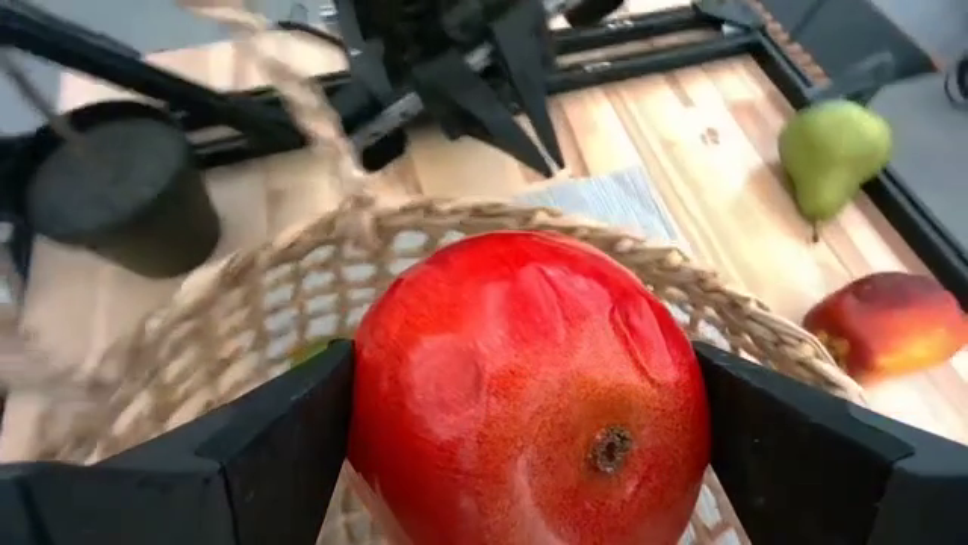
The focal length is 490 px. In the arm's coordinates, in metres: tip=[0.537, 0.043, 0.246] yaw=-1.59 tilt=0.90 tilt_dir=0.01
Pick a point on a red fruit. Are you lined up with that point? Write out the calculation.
Red fruit: pixel (528, 385)
Where the gripper would land if it went straight down: (528, 357)
Error right in the image ≈ -0.002 m
Error up in the image ≈ -0.014 m
Image right, in the arm's axes = (cos(yaw), sin(yaw)) = (cos(-1.59), sin(-1.59)) = (-0.019, -1.000)
Image up, in the arm's axes = (-sin(yaw), cos(yaw)) = (1.000, -0.019)
Move = error right × image right + error up × image up = -0.002 × (-0.019, -1.000) + (-0.014) × (1.000, -0.019) = (-0.014, 0.002) m
Target = tip + move = (0.537, 0.043) + (-0.014, 0.002) = (0.523, 0.045) m
Length of the move = √((-0.014)² + 0.002²) = 0.014 m
Lined up (within 0.02 m)? 0.014 < 0.02, so yes
